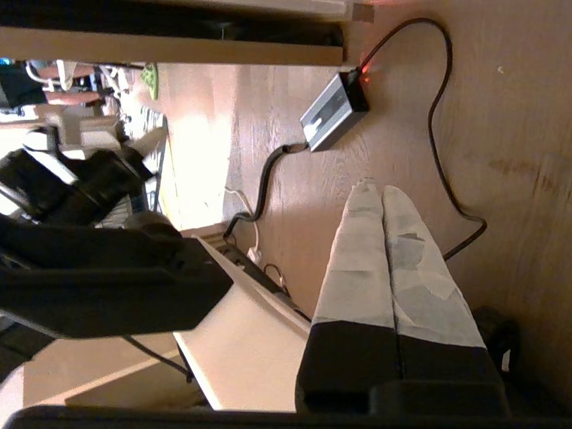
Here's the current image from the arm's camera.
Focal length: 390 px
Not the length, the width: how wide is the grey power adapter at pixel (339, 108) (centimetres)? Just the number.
11.4
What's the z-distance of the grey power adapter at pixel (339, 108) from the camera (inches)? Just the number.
34.4
